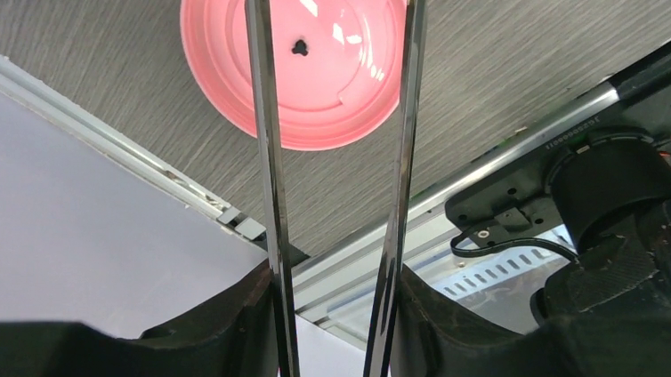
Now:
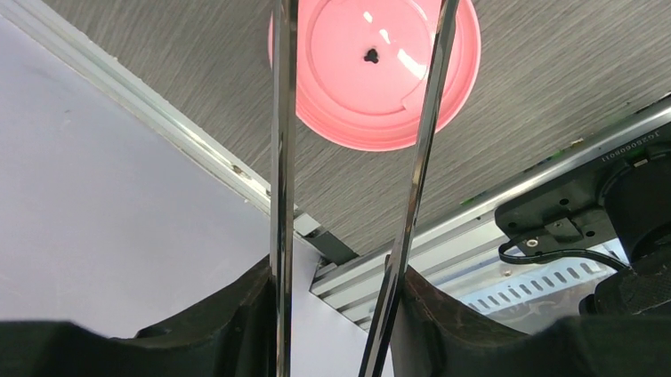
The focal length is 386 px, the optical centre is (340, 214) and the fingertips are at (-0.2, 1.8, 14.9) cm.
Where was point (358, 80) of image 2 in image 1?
[288, 74]
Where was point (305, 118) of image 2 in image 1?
[234, 119]
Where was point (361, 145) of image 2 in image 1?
[299, 144]
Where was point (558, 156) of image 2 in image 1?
[504, 144]
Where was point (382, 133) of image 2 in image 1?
[320, 131]
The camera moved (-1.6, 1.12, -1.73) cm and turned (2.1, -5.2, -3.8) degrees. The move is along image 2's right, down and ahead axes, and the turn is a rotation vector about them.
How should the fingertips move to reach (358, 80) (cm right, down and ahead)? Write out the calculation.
Same point in image 1: (288, 74)
Lens distortion: small
Corrected for the turn = (288, 74) rotated by (-2.1, 5.2, 3.8) degrees = (332, 89)
Parallax in x = 332 − 358 = -26 px
Pixels from centre = 332 − 340 = -8 px
Depth = (focal length × move right − pixels from centre × move ahead) / parallax = (386 × (-1.6) − (-8) × (-1.73)) / (-26) = (-617.6 − 13.84) / (-26) = -631.44 / (-26) = 24.3 cm
Right of the camera = (x − centre x) × depth / focal length = (358 − 340) × 24.3 / 386 = 1.1 cm
Down from the camera = (y − centre y) × depth / focal length = (80 − 214) × 24.3 / 386 = -8.4 cm
From the fingertips = (right, down, depth) − fingertips = (1.1, -8.4, 24.3) − (-0.2, 1.8, 14.9) = (1.3, -10.2, 9.4) cm
If I closed now, would that point be between the fingertips? no
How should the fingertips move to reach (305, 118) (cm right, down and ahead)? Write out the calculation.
Same point in image 1: (234, 119)
Lens distortion: small
Corrected for the turn = (234, 119) rotated by (-2.1, 5.2, 3.8) degrees = (277, 130)
Parallax in x = 277 − 305 = -28 px
Pixels from centre = 277 − 340 = -63 px
Depth = (focal length × move right − pixels from centre × move ahead) / parallax = (386 × (-1.6) − (-63) × (-1.73)) / (-28) = (-617.6 − 108.99) / (-28) = -726.59 / (-28) = 25.9 cm
Right of the camera = (x − centre x) × depth / focal length = (305 − 340) × 25.9 / 386 = -2.3 cm
Down from the camera = (y − centre y) × depth / focal length = (118 − 214) × 25.9 / 386 = -6.4 cm
From the fingertips = (right, down, depth) − fingertips = (-2.3, -6.4, 25.9) − (-0.2, 1.8, 14.9) = (-2.1, -8.2, 11.0) cm
If I closed now, would that point be between the fingertips? no
